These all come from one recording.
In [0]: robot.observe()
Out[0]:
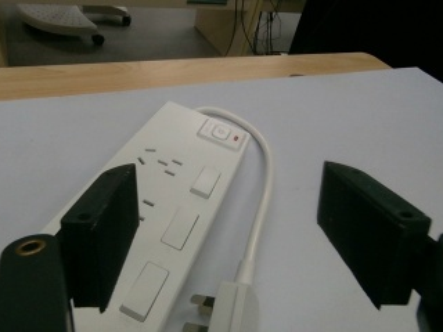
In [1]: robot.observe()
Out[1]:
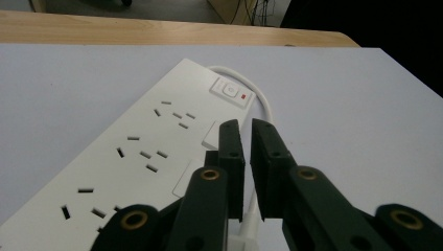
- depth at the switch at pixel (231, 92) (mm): 218
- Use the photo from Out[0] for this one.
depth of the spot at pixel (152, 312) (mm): 149
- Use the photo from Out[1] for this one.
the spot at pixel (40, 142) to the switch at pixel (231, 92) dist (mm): 157
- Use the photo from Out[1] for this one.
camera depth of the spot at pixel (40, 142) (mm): 162
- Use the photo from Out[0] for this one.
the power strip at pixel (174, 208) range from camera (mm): 197
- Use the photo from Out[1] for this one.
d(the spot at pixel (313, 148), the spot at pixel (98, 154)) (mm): 205
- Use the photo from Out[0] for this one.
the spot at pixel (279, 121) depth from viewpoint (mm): 344
